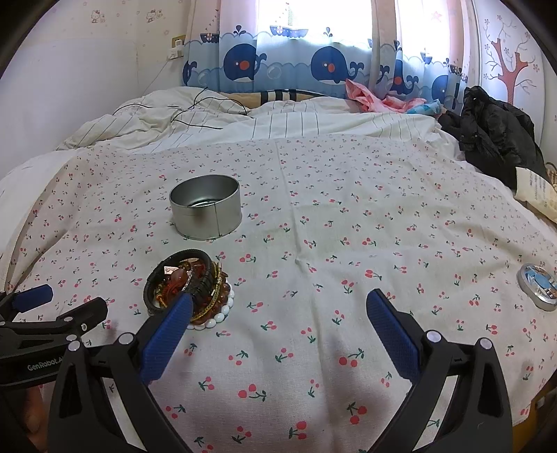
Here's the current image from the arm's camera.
Prompt: I'm trying to figure out if point column 307, row 121 or point column 218, row 96 is closer to the camera. Which?
Response: point column 307, row 121

Prompt: Point column 435, row 253 is how far from point column 218, row 96 (centimeters)? Round it.
Response: approx. 111 cm

Prompt: Would you say point column 432, row 281 is behind point column 131, row 244, depth-wise, from the camera's view?
Response: no

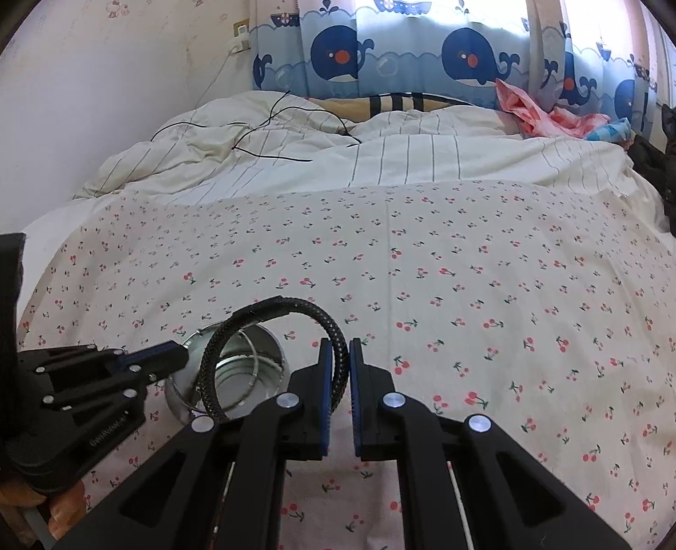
Prompt: I'm trying to figure out if point column 244, row 193 or point column 161, row 104 is closer to the camera. Which?
Response: point column 244, row 193

Prompt: Point column 244, row 193 is how far from point column 236, row 307 (centimeters)? Round it.
Response: approx. 33 cm

Prompt: Would you say point column 141, row 291 is behind point column 313, row 186, depth-wise, from the camera's view?
Response: no

